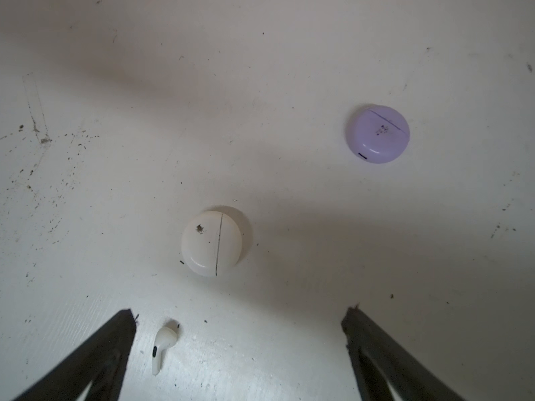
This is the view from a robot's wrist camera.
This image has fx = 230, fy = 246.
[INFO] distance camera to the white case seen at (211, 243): 17.7 centimeters.
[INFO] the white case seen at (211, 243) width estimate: 4.9 centimeters.
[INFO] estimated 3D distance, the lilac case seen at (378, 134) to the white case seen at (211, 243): 16.5 centimeters.
